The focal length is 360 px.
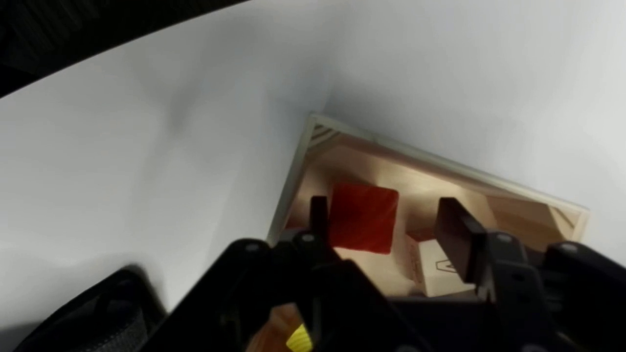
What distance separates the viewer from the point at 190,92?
0.730 ft

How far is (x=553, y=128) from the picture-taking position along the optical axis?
222 mm

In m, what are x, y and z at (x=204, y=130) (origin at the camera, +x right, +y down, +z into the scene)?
(-0.069, -0.029, 0.223)

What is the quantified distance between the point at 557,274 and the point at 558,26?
0.179 m

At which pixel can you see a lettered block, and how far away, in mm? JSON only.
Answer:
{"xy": [440, 278], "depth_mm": 190}

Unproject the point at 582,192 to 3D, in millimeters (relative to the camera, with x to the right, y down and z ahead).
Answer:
(166, 9, 222)

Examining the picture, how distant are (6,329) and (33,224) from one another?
68 millimetres

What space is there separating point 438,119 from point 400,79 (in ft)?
0.112

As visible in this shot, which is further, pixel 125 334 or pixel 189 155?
pixel 189 155

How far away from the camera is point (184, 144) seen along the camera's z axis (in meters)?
0.223

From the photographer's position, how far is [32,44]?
1018 millimetres

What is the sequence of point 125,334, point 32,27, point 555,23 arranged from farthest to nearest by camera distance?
1. point 32,27
2. point 555,23
3. point 125,334

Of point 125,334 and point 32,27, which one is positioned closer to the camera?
point 125,334

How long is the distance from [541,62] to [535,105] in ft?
0.087

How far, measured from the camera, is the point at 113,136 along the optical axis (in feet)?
0.731

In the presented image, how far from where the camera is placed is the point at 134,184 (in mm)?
223

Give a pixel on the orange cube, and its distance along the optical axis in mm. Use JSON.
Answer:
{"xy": [364, 218], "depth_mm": 177}

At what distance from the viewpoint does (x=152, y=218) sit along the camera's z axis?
8.79 inches

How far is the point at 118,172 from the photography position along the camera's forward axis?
0.732 ft
